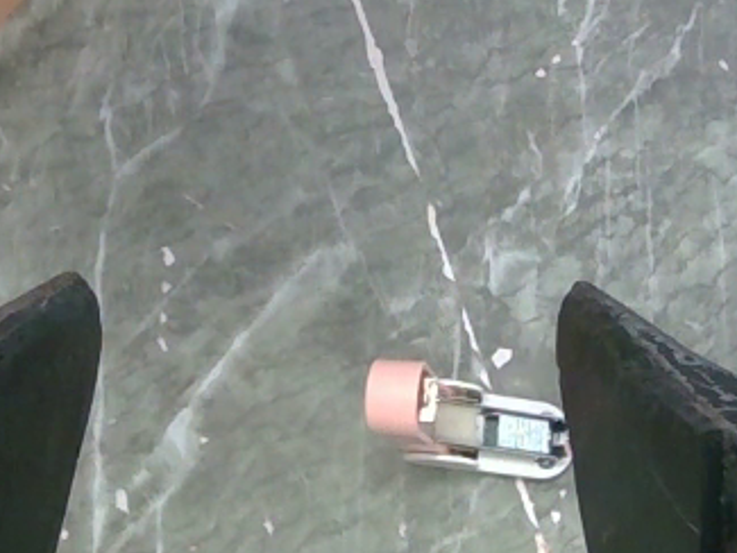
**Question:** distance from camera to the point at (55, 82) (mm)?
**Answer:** About 347 millimetres.

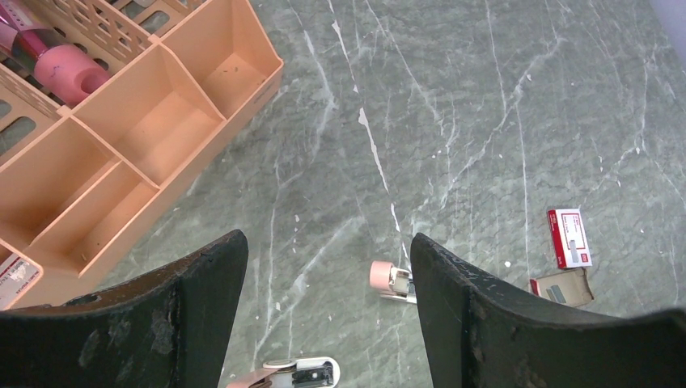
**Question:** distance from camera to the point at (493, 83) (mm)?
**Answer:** About 456 millimetres.

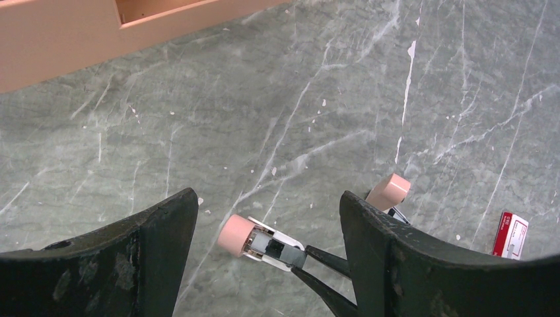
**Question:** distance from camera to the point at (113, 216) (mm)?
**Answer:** About 202 millimetres.

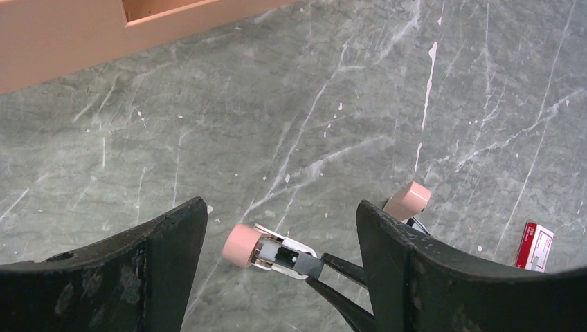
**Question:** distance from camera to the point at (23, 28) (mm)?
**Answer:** About 135 millimetres.

